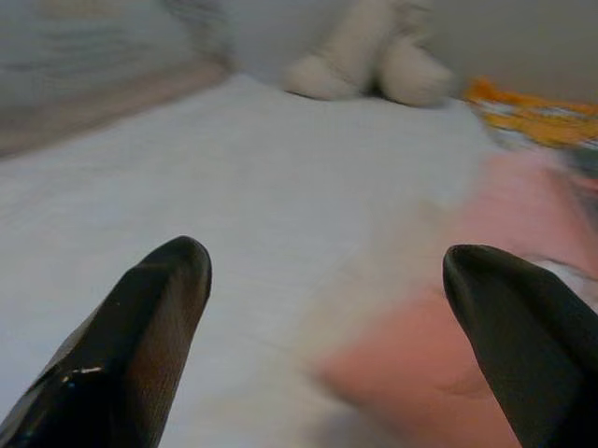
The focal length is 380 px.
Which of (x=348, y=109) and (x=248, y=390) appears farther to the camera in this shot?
(x=348, y=109)

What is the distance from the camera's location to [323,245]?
17.51 inches

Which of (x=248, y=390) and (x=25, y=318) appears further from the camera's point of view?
(x=25, y=318)

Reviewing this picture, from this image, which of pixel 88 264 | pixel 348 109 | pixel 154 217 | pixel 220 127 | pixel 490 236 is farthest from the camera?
pixel 348 109

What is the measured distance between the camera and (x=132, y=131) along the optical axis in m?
0.771

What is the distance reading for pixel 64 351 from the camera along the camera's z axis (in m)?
0.061

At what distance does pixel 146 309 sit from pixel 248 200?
1.530 ft

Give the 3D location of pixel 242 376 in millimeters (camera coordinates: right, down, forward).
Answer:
(-43, 120, 289)

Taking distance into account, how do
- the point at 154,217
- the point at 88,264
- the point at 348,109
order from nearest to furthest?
the point at 88,264 < the point at 154,217 < the point at 348,109

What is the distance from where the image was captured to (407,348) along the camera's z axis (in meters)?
0.204

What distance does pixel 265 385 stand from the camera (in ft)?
0.930

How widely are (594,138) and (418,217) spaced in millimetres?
602

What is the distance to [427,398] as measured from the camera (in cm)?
18.9

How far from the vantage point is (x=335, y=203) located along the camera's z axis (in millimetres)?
531

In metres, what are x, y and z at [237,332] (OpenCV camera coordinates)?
(-0.052, 0.097, 0.324)

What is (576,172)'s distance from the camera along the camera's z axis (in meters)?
0.280

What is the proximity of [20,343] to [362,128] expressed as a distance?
712 mm

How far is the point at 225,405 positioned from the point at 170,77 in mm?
929

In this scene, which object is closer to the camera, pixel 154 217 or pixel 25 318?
pixel 25 318

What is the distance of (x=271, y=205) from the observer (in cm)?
51.9

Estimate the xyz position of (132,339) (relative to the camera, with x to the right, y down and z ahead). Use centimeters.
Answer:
(-2.7, 1.9, 6.0)

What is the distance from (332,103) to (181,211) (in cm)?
62.9

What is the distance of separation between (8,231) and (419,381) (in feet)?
1.516
